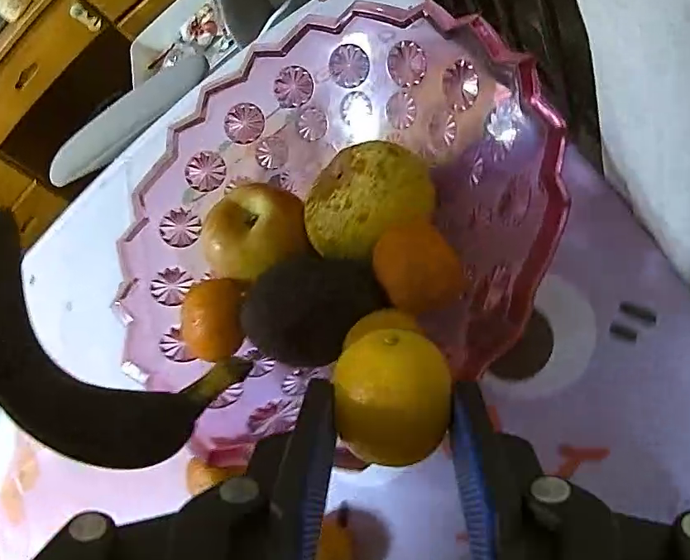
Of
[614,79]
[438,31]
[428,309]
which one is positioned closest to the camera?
[614,79]

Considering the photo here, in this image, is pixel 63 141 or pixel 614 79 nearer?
pixel 614 79

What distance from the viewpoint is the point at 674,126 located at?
11.5 cm

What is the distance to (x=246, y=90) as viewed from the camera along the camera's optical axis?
0.33m

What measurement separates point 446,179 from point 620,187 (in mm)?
99

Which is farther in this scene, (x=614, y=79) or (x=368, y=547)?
(x=368, y=547)

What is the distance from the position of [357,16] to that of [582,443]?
0.28 m

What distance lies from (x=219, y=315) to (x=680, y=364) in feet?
0.77

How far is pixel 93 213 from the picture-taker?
48.4 cm

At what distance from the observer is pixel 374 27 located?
11.32 inches

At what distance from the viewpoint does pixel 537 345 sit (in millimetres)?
240

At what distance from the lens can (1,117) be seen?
103.8 cm

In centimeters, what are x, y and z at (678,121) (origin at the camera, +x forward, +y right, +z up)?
(11.1, 9.0, 4.3)

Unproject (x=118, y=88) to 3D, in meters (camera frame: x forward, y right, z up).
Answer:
(1.540, -0.795, 0.646)

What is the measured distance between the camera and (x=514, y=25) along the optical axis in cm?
57.7

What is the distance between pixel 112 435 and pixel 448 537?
0.547ft

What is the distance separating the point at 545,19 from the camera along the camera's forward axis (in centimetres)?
45.8

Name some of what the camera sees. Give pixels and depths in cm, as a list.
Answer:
- banana (59,380): 17.4 cm
